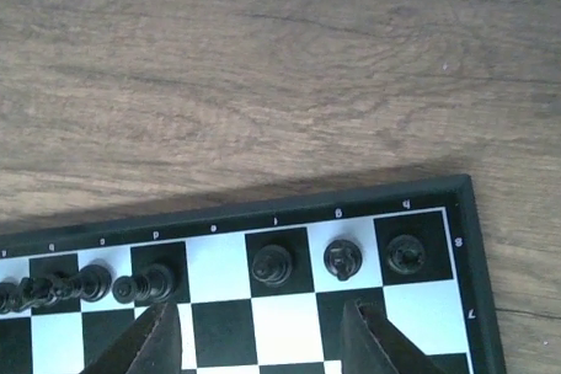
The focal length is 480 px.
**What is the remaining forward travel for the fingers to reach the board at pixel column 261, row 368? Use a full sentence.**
Only counting the approach direction, the board at pixel column 261, row 368 is forward of the fingertip plane by 9.4 cm.

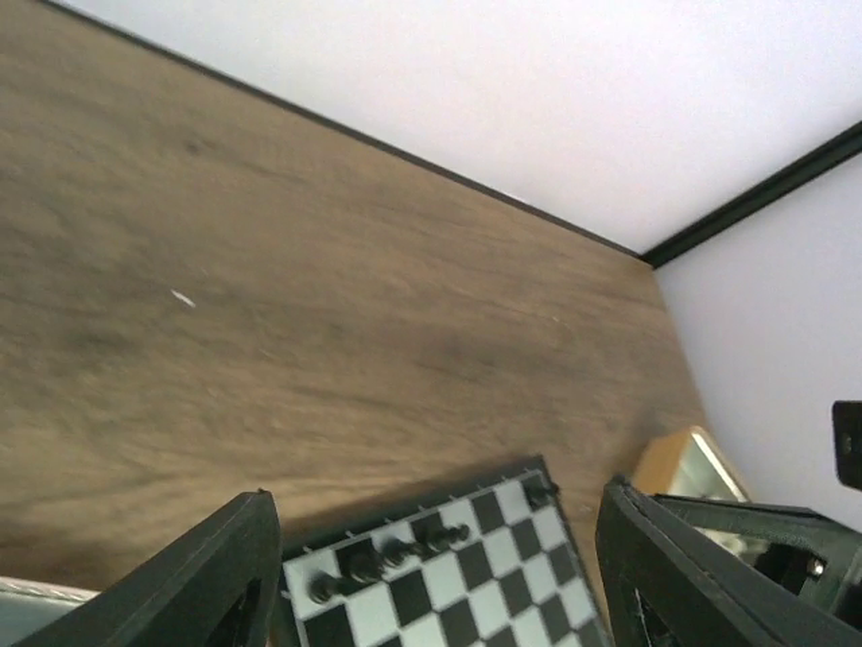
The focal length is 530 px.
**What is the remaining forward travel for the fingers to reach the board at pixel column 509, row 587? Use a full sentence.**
Only counting the approach direction, the board at pixel column 509, row 587 is forward of the fingertip plane by 21.6 cm.

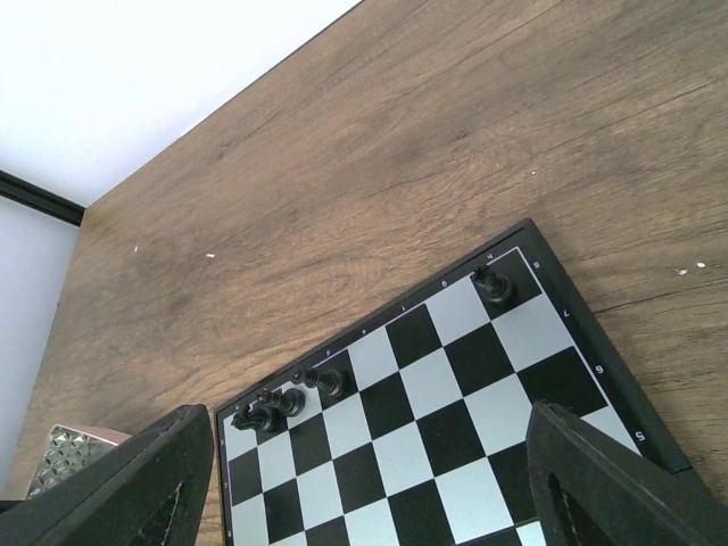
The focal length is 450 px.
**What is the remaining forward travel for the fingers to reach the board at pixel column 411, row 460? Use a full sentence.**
Only counting the approach direction, the board at pixel column 411, row 460 is forward of the fingertip plane by 10.7 cm.

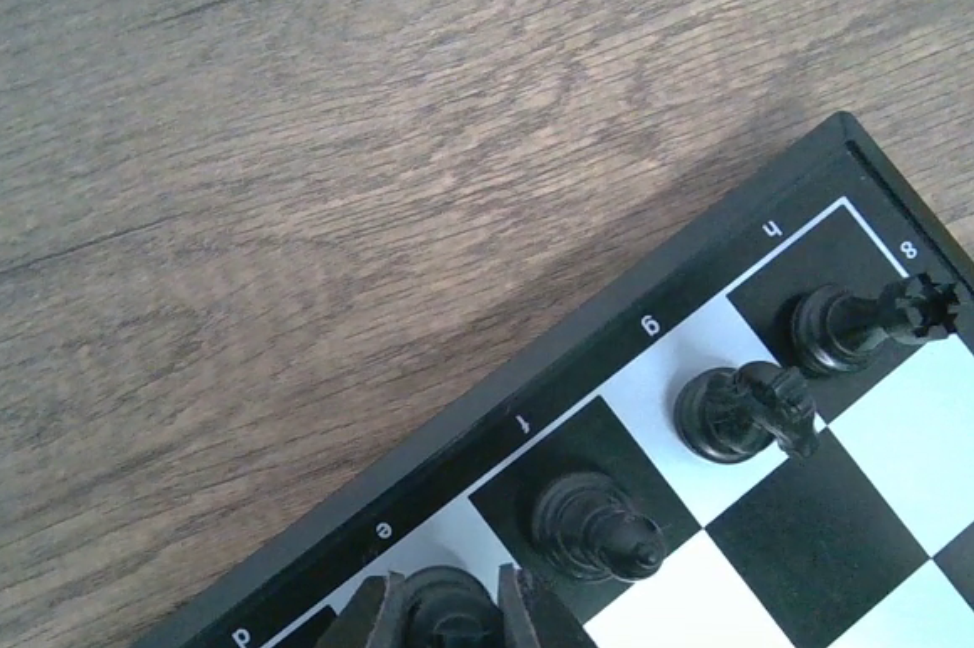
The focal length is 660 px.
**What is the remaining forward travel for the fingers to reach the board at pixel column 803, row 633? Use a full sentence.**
Only counting the approach direction, the board at pixel column 803, row 633 is forward of the fingertip plane by 1.8 cm.

